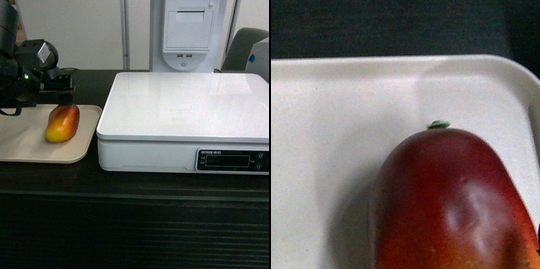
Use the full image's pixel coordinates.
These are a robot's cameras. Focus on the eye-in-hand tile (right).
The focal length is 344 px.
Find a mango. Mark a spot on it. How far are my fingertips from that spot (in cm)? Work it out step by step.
Where the fingertips would meet: at (399, 227), depth ≈ 10.0 cm
Mango: at (463, 244), depth ≈ 10.3 cm
Ahead = object depth - fingertip depth = 10.3 - 10.0 = 0.3 cm
Right of the fingertips ≈ 2.0 cm
Down from the fingertips ≈ 0.6 cm
Distance = sqrt(ahead^2 + right^2 + down^2) = sqrt(0.3^2 + 2.0^2 + 0.6^2) = 2.1 cm
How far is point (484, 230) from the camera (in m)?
0.105
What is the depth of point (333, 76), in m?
0.176
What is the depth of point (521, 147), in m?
0.172
